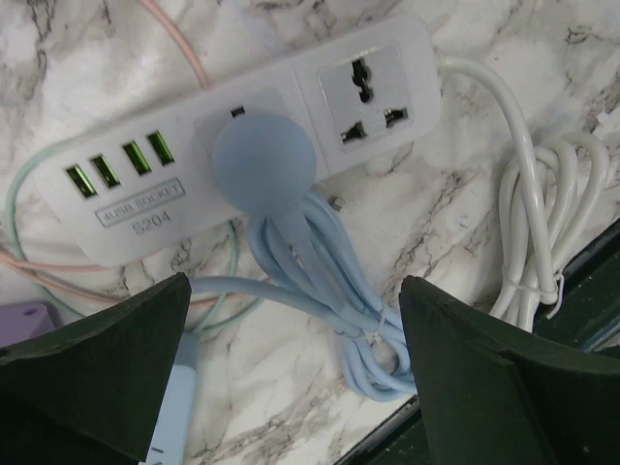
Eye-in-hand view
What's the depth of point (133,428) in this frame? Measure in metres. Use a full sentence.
The distance from the camera to point (133,428) is 0.099 m.

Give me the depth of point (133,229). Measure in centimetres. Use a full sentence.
Point (133,229) sits 14.9 cm from the camera.

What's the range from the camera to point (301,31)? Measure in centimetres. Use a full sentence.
In this image, the depth of point (301,31) is roughly 16.3 cm.

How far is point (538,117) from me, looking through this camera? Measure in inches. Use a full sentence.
The camera is separated from point (538,117) by 8.0 in.

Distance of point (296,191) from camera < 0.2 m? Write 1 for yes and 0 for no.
1

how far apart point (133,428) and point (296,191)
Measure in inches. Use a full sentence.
distance from point (133,428) to point (296,191) is roughly 3.5 in

